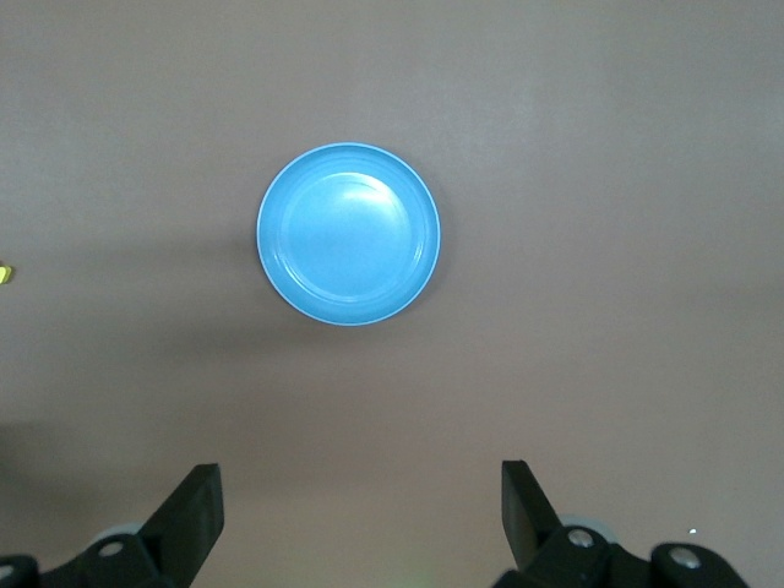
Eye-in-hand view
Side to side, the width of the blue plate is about 20 cm.
